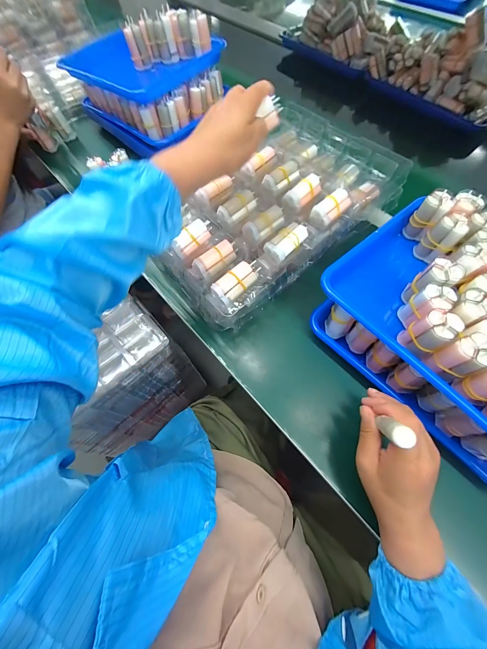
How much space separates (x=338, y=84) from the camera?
2.644 feet

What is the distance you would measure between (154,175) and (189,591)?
14.90 inches

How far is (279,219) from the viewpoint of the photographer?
397 mm

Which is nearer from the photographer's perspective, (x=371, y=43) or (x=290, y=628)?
(x=290, y=628)

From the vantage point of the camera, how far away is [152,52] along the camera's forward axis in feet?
1.855

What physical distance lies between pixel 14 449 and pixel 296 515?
45.9 cm

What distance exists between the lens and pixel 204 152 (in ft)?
0.912

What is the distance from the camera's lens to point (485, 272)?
0.290 meters

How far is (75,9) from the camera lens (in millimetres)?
834

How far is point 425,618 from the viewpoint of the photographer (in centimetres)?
23.9

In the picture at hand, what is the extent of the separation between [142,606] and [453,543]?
1.964ft

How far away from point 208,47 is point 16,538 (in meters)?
0.795

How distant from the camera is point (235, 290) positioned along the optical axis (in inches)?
13.52

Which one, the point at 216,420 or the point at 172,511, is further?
the point at 216,420

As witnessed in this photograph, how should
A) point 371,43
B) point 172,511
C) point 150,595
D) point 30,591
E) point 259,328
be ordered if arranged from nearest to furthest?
point 30,591 → point 150,595 → point 172,511 → point 259,328 → point 371,43

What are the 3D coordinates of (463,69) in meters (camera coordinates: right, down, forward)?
(0.508, -0.591, 0.597)

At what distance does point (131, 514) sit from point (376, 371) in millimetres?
339

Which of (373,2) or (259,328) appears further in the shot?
(373,2)

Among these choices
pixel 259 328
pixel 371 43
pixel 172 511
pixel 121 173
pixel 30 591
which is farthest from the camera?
pixel 371 43

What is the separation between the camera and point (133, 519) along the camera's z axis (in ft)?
0.660

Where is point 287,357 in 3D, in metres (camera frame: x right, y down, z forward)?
(0.078, 0.059, 0.459)

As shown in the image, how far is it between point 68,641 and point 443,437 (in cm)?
40.5

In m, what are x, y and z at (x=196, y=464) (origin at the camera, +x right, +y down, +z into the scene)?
(-0.059, 0.176, 0.324)
